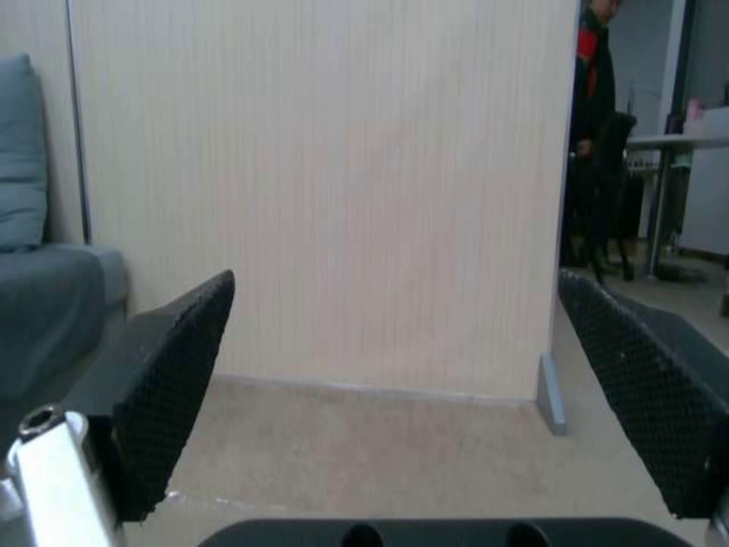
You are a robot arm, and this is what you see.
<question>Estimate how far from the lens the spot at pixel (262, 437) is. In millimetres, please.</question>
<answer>Maybe 842 mm.</answer>
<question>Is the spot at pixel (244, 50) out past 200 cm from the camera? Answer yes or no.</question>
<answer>No.</answer>
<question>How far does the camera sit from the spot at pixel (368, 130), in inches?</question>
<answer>The spot at pixel (368, 130) sits about 36.9 in away.</answer>
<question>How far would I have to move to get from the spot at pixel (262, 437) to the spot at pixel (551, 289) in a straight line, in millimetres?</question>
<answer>Around 767 mm.</answer>
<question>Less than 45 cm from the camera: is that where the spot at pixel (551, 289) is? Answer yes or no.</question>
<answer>No.</answer>
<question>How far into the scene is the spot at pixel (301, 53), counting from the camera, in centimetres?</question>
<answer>About 92.5 cm from the camera.</answer>
